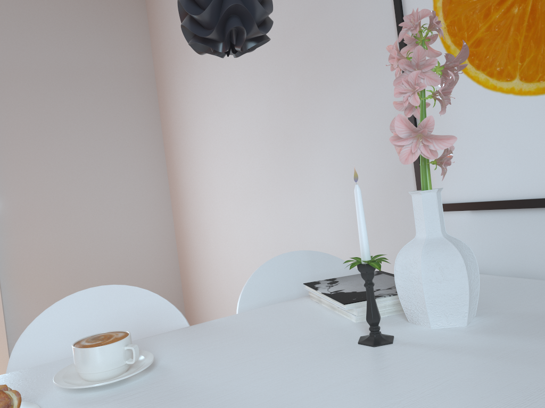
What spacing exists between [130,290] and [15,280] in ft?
6.89

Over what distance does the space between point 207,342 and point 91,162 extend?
2.48 m

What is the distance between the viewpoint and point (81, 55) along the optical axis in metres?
3.12

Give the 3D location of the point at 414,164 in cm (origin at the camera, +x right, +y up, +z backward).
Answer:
(45, 10, -136)

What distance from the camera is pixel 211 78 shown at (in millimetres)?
2530

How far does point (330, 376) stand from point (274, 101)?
150cm

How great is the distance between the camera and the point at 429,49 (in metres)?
0.91

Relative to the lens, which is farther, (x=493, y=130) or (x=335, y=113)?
(x=335, y=113)

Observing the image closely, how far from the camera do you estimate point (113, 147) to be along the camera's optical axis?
3186 mm

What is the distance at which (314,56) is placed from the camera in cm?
173

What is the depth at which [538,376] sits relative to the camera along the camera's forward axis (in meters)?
0.59

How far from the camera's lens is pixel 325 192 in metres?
1.77

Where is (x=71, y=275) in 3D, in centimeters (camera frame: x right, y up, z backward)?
(-120, -49, -301)

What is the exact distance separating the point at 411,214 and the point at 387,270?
0.73 feet

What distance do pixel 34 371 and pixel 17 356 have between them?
0.83 ft

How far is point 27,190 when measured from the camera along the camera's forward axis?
292 cm

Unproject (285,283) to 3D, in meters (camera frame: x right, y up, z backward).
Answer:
(0.07, -0.23, -1.29)

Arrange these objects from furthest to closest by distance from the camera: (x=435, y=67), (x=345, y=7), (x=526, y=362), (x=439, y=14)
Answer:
(x=345, y=7) > (x=439, y=14) > (x=435, y=67) > (x=526, y=362)

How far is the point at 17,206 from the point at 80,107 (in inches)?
29.4

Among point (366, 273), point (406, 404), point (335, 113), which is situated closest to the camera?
point (406, 404)

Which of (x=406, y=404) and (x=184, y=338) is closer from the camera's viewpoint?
(x=406, y=404)

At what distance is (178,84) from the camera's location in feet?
9.73

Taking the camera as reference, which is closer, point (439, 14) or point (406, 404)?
point (406, 404)
